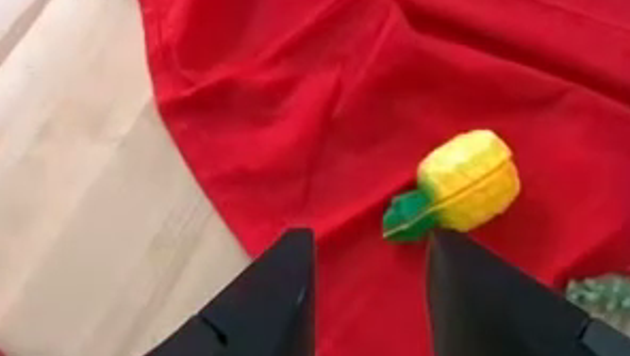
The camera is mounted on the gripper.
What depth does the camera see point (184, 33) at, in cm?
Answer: 40.6 cm
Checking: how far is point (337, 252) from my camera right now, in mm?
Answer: 389 mm
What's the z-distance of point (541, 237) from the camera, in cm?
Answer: 39.6 cm
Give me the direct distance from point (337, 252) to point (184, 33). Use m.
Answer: 0.157 m
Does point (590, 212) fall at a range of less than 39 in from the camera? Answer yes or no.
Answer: Yes
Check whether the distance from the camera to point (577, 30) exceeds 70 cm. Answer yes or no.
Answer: No
